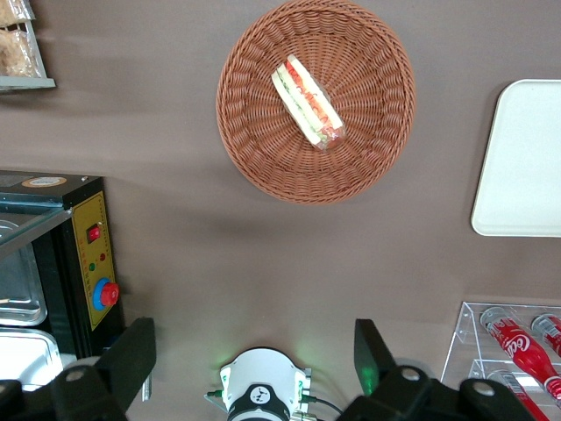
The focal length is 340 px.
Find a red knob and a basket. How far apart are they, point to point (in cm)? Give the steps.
Red knob: pixel (110, 293), depth ≈ 61.4 cm
Basket: pixel (353, 54), depth ≈ 51.0 cm
Gap across the image ≈ 56.9 cm
Depth gap = 61.4 - 51.0 = 10.4 cm
Total distance = sqrt(gap across the image^2 + depth gap^2) = sqrt(56.9^2 + 10.4^2) = 57.8 cm
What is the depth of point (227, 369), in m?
0.726
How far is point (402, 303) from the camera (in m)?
0.684
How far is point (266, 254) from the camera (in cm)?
65.3
